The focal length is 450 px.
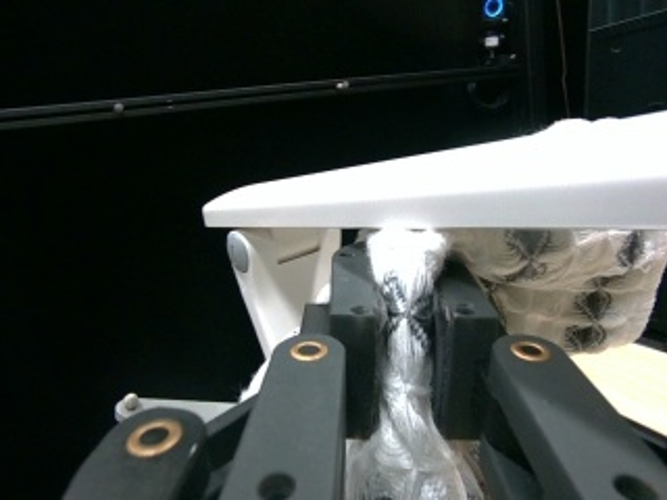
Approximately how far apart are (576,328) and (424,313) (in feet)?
0.18

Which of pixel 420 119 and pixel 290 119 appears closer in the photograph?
pixel 290 119

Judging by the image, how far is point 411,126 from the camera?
1446 millimetres

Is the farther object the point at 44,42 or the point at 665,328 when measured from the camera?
the point at 665,328

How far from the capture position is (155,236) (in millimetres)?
1114

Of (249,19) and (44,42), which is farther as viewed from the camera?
(249,19)

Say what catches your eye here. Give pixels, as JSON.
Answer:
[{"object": "twisted strand", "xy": [411, 344]}]

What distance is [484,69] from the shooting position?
4.923ft

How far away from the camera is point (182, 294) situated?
1168mm

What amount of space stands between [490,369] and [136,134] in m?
1.12

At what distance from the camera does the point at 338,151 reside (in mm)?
1324

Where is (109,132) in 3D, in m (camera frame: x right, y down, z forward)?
(-0.499, -0.263, 1.025)

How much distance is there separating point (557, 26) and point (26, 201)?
5.302 ft

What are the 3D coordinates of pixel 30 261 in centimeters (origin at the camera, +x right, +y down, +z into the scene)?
(-65.5, 2.5, 99.7)

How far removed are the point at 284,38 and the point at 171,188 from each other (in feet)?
1.61

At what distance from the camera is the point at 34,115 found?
37.25 inches

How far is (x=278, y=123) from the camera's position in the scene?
1.21 metres

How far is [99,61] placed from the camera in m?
1.00
